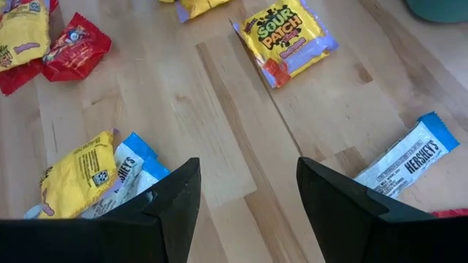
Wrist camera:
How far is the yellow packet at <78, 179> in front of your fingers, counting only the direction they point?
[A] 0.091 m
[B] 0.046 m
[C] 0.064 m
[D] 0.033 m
[C]
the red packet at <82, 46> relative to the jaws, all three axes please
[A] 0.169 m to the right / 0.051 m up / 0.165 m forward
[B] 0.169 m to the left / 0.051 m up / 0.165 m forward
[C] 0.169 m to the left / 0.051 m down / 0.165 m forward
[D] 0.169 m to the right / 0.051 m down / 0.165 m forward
[B]
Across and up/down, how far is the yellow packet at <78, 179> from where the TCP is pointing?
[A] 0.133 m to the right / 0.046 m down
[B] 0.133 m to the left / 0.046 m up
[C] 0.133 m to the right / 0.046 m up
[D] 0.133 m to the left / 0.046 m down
[D]
